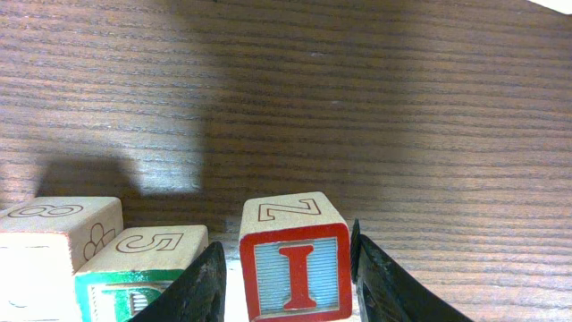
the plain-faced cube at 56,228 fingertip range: 6.5 cm
